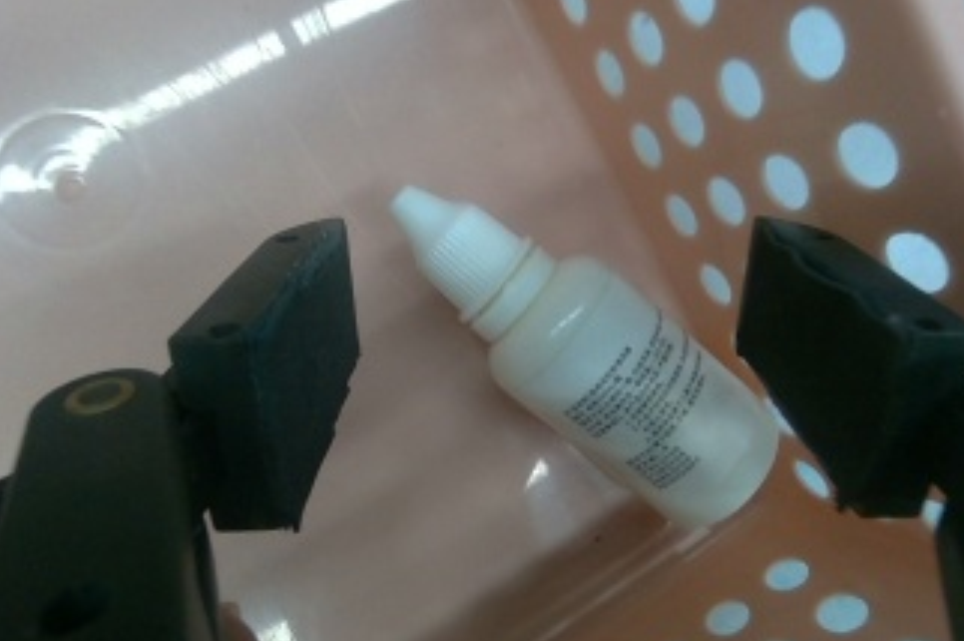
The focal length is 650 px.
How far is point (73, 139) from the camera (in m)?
0.12
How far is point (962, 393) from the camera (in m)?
0.07
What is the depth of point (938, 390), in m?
0.07
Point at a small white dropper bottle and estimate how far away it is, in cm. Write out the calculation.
Pixel: (597, 360)
Opposite edges: (396, 197), (753, 489)
Span in pixels = √((753 - 396)² + (489 - 197)²) = 461 px
True span ≈ 8.3 cm
Distance = focal length × true span / span in pixels = 650 × 8.3 / 461 = 11.7 cm
